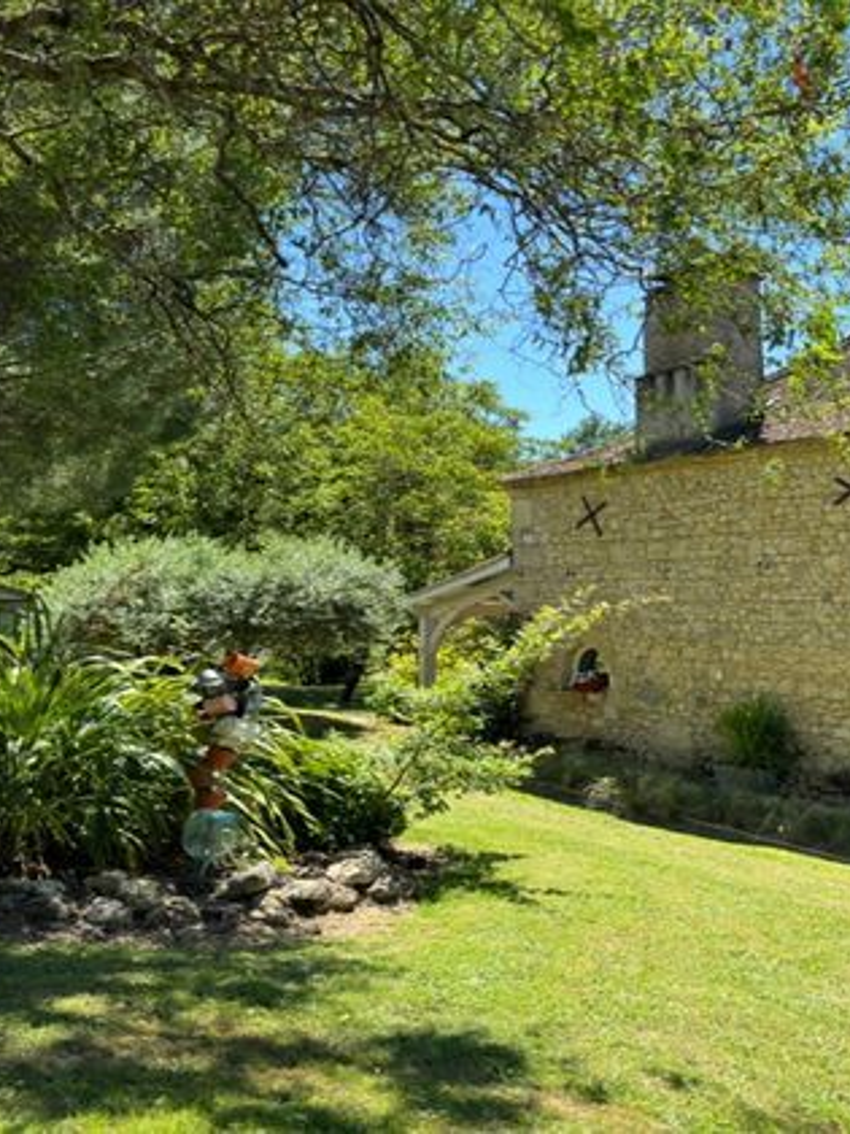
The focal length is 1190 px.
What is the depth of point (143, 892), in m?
5.98
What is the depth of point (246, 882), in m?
6.19
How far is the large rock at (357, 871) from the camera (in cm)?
674.2
